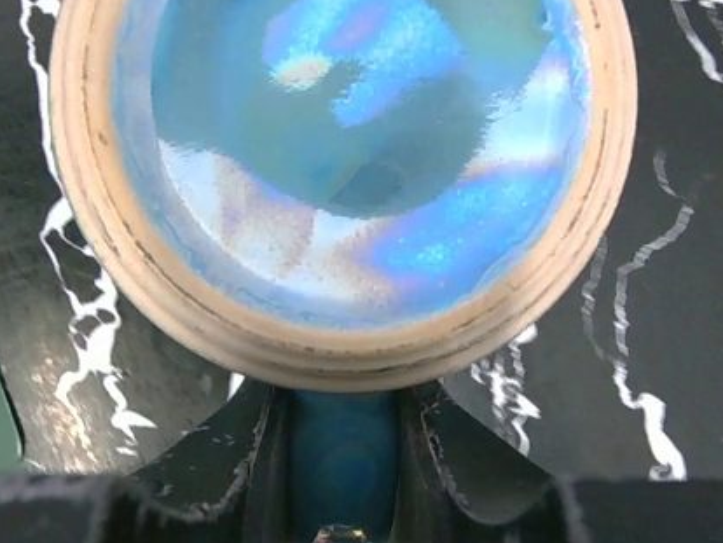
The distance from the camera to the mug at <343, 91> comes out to 8.4 centimetres.
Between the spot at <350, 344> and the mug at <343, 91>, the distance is 3.2 centimetres.
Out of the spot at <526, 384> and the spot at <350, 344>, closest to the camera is the spot at <350, 344>.
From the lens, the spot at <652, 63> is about 23.0 centimetres away.
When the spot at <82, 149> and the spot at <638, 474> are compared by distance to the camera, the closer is the spot at <82, 149>.
